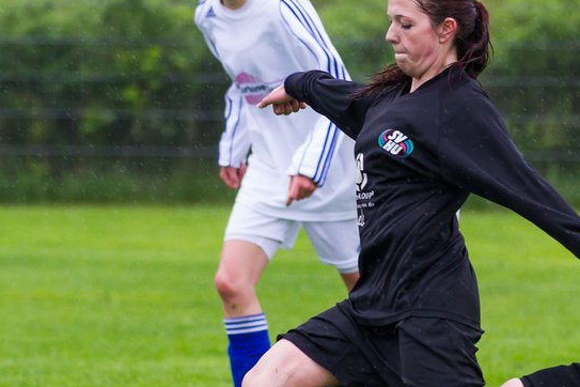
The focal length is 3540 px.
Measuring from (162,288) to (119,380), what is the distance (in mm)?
6273

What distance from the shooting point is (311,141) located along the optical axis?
13501mm

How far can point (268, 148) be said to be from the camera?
48.5 feet

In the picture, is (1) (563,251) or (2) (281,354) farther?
(1) (563,251)

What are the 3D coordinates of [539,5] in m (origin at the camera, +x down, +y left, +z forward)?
(-1.73, -2.31, 32.65)

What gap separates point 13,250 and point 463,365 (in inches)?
665

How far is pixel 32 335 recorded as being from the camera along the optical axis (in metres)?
19.3

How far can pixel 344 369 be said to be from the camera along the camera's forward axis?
1036cm

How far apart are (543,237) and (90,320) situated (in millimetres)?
9191

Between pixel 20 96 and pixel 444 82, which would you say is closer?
pixel 444 82

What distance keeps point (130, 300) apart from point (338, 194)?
7.52 m

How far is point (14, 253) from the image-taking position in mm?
26337

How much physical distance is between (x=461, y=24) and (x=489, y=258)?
15755 millimetres

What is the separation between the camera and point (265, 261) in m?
14.5

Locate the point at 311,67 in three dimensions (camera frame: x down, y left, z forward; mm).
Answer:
(-514, -87, 14501)

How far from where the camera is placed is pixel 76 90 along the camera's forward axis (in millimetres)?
33229

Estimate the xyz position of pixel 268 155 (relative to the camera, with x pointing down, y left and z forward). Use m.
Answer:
(-0.16, 0.09, 14.78)

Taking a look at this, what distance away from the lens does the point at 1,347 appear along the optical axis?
60.6 feet

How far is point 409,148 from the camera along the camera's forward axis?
10.1 meters

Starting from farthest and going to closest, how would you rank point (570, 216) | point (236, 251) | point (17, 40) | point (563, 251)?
1. point (17, 40)
2. point (563, 251)
3. point (236, 251)
4. point (570, 216)

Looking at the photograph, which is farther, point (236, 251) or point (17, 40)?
point (17, 40)

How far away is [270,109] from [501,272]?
33.4ft

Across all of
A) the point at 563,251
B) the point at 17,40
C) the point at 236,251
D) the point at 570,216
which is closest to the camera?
the point at 570,216
